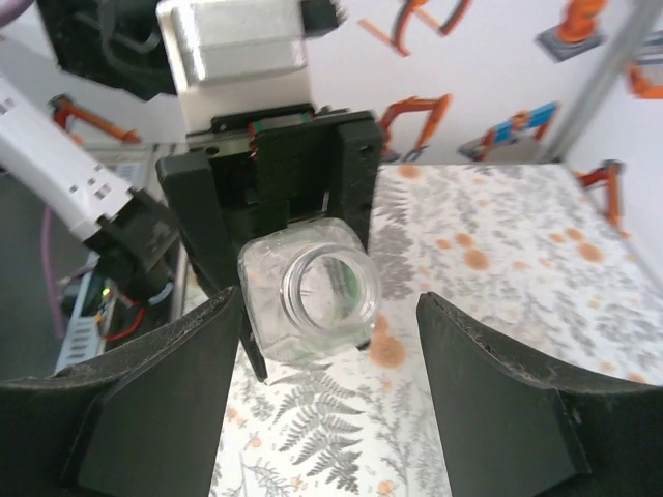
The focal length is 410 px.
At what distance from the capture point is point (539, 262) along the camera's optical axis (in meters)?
0.640

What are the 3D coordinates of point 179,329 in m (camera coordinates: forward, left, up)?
(0.102, 0.039, -0.021)

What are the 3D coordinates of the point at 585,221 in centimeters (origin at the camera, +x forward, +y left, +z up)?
(71.5, -44.7, 4.6)

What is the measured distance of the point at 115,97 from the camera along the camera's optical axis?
0.656 m

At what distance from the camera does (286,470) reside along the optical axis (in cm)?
41.8

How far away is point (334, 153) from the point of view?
202 millimetres

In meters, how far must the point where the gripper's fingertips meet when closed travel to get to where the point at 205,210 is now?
0.071

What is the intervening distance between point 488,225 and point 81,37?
0.611 meters

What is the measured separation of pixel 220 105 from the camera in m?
0.170

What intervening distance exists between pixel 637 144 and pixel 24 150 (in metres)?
0.875

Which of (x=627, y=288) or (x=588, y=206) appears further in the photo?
(x=588, y=206)

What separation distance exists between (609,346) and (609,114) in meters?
0.449

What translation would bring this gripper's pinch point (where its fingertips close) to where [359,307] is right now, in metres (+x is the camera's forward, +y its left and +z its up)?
(0.006, -0.012, -0.004)

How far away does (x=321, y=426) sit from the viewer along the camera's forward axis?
1.476ft

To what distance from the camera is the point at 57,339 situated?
483mm

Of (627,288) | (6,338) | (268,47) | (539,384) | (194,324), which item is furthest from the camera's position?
(627,288)

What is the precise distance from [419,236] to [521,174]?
29.1 cm

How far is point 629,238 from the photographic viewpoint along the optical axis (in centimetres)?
71.7

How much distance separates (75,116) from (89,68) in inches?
20.19

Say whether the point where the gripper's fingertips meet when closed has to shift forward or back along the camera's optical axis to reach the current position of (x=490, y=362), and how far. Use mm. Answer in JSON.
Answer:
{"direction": "back", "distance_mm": 66}

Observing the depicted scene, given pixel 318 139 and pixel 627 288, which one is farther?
pixel 627 288

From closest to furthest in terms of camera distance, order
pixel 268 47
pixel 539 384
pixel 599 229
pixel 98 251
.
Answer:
pixel 539 384 → pixel 268 47 → pixel 98 251 → pixel 599 229

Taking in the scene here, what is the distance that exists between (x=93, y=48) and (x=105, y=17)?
0.026 metres

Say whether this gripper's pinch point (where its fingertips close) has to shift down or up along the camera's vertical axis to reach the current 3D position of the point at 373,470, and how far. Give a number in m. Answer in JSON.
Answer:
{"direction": "down", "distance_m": 0.216}

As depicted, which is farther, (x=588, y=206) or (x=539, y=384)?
(x=588, y=206)

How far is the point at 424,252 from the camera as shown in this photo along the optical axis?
0.630 metres

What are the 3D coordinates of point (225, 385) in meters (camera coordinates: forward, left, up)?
(0.127, 0.034, -0.043)
